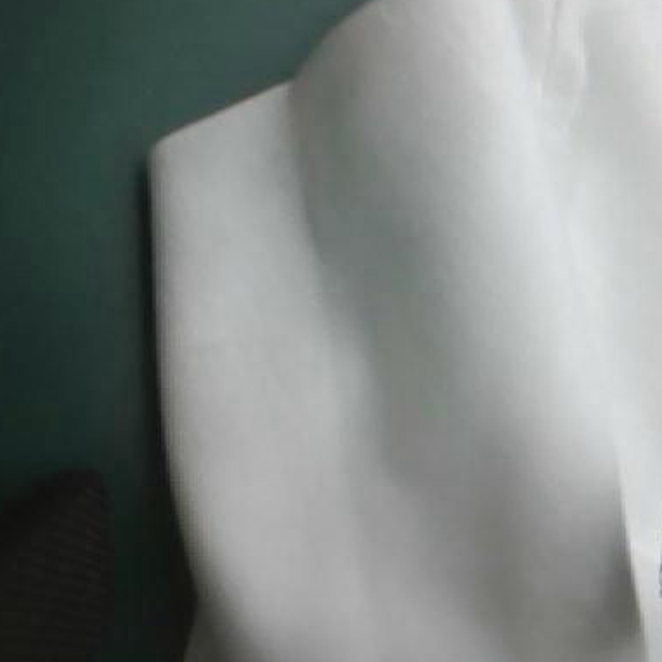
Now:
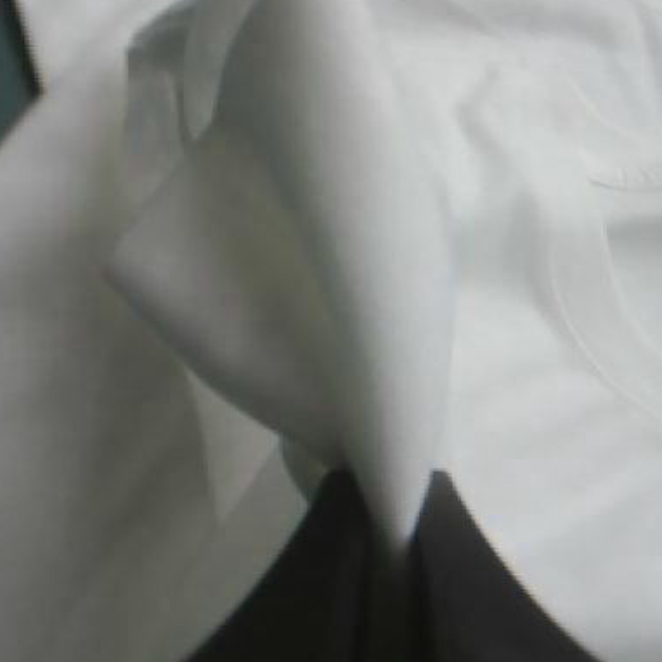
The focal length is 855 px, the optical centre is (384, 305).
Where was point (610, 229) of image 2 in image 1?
out of view
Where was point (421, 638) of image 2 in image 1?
on the gripper
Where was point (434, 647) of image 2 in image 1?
on the gripper
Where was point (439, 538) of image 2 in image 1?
on the gripper
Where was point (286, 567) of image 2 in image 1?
on the gripper
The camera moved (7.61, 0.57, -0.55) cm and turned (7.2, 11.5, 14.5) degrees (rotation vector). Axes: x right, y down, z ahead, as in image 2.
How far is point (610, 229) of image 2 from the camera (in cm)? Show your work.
Same point in image 1: out of view, so can't triangulate
Depth ~ 26.6 cm
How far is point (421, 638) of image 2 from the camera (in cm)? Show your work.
Same point in image 1: it moves with the camera, so can't triangulate
Depth ~ 8.9 cm
